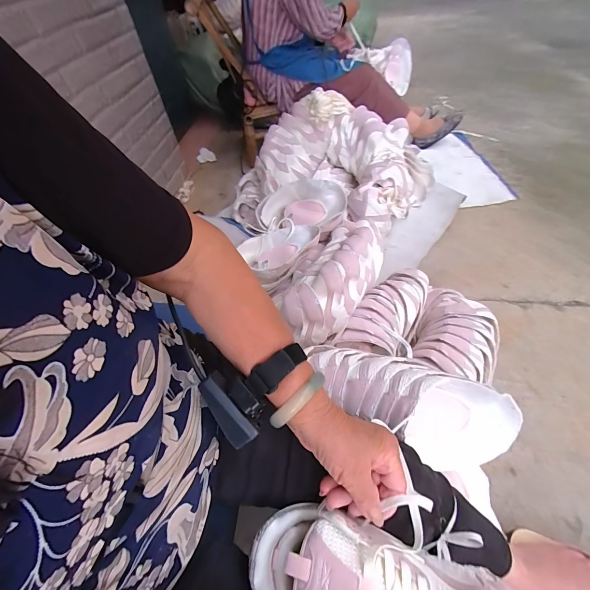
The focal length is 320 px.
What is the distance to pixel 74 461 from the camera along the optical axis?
175 millimetres

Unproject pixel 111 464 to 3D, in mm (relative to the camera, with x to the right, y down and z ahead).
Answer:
(-116, 107, 193)

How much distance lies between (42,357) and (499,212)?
135.9cm

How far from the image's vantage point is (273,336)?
29.3cm

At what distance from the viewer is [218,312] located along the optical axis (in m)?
0.29

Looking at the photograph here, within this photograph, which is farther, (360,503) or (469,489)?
(469,489)

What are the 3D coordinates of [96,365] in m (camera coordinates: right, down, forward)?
(-0.120, 0.043, 0.186)

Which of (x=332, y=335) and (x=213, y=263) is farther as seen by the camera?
(x=332, y=335)

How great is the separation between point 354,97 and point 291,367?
1341 mm

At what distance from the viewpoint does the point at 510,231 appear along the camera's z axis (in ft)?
3.59

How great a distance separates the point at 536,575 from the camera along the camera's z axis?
18.20 inches

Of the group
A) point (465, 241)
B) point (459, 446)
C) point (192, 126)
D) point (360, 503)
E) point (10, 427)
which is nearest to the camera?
point (10, 427)

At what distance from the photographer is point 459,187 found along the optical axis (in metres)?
1.27

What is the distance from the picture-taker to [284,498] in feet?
1.11

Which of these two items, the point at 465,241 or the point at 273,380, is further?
the point at 465,241

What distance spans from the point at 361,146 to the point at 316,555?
106.6 cm

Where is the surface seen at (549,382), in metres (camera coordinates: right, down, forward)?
(0.581, 0.201, 0.741)

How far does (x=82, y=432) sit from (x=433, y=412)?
1.532ft

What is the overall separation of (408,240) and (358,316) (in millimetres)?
509

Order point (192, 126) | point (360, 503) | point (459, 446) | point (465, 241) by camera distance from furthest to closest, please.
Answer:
1. point (192, 126)
2. point (465, 241)
3. point (459, 446)
4. point (360, 503)

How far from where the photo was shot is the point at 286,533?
0.31m

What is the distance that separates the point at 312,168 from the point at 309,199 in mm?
370

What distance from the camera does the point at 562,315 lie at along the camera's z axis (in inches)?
33.93
